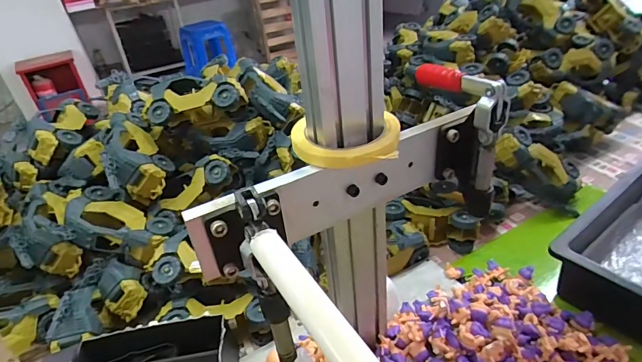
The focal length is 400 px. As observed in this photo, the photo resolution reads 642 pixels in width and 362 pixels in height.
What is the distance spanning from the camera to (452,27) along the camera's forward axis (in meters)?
0.829

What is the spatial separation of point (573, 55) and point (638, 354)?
541mm

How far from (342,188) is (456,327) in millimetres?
284

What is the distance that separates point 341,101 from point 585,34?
768 mm

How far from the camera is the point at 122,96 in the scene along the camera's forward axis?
701 millimetres

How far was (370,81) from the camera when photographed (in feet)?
1.051

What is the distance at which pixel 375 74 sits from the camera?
12.52 inches

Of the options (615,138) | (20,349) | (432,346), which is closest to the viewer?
(432,346)

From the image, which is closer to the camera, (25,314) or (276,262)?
(276,262)

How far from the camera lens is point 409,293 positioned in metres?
0.571

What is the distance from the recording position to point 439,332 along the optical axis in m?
0.482

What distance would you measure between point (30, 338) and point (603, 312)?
74.1 cm

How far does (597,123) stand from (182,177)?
2.446 feet

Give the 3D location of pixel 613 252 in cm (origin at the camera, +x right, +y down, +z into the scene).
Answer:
(42.2, 10.3, 57.5)

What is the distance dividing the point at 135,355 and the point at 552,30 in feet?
3.007

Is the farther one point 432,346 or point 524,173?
point 524,173

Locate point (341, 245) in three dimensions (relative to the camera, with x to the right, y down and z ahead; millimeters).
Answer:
(20, 64, 391)

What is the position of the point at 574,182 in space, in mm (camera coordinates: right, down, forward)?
(416, 2, 653)

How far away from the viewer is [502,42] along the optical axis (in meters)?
0.754

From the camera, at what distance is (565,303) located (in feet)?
1.765

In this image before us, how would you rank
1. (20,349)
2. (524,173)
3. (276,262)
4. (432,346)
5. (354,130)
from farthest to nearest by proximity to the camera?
(524,173) > (20,349) > (432,346) > (354,130) > (276,262)

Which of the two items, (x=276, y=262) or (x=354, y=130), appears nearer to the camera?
(x=276, y=262)

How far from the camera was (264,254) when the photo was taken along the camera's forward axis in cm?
24.7
